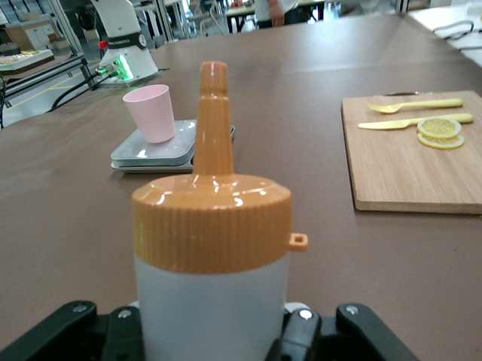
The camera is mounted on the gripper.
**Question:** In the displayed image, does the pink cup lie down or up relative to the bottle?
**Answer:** up

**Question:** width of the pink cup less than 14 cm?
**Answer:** yes

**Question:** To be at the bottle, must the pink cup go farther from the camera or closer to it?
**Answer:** closer

